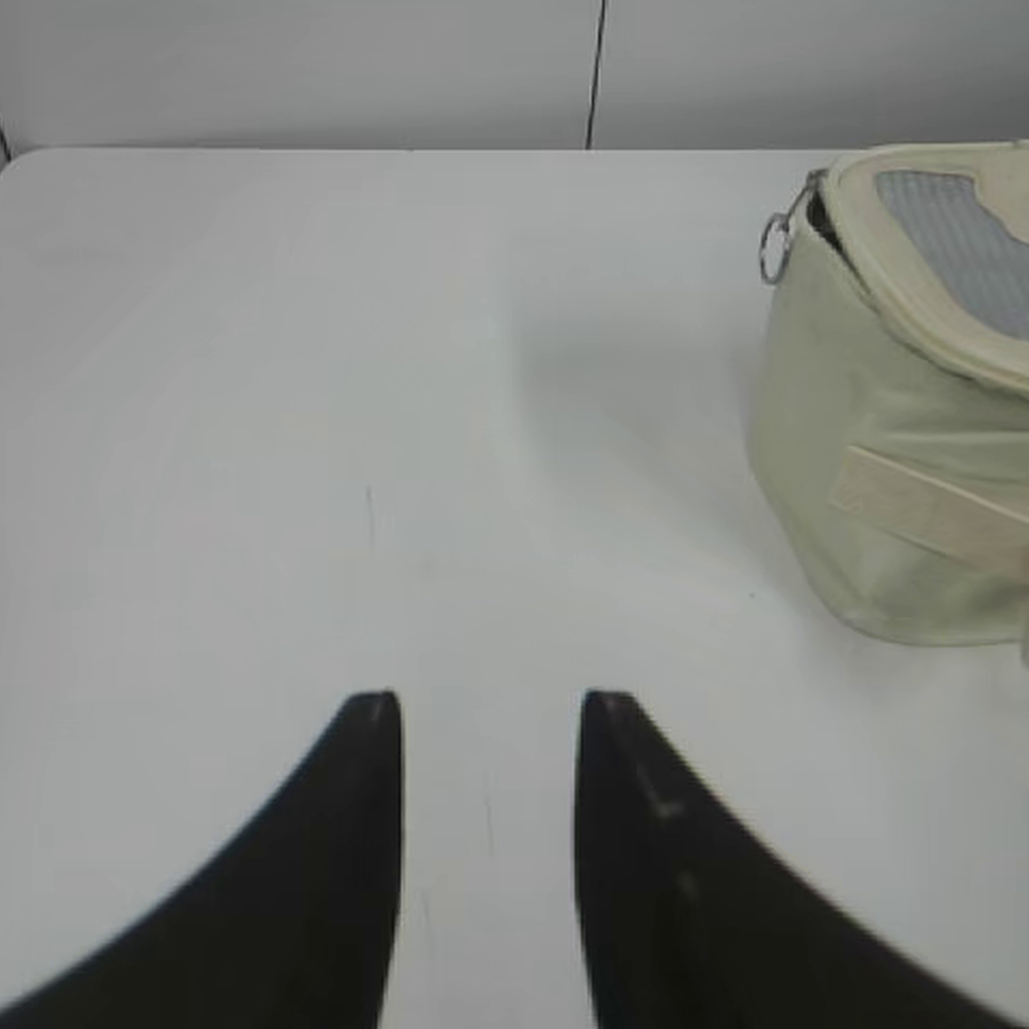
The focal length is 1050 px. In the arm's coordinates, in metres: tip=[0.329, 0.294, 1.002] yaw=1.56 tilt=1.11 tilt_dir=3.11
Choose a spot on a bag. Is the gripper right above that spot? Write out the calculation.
Bag: at (937, 474)
Going straight down, the gripper lands: below the picture
Gap right in the picture ~ 0.151 m
Gap up in the picture ~ 0.175 m
Picture right, in the arm's axes = (cos(yaw), sin(yaw)) = (cos(1.56), sin(1.56)) = (0.011, 1.000)
Picture up, in the arm's axes = (-sin(yaw), cos(yaw)) = (-1.000, 0.011)
Move = gap right * picture right + gap up * picture up = 0.151 * (0.011, 1.000) + 0.175 * (-1.000, 0.011) = (-0.173, 0.153) m
Goal = tip + move = (0.329, 0.294) + (-0.173, 0.153) = (0.156, 0.447) m
Length of the move = sqrt((-0.173)**2 + 0.153**2) = 0.231 m
Lined up (within 0.02 m)? 0.231 >= 0.02, so no
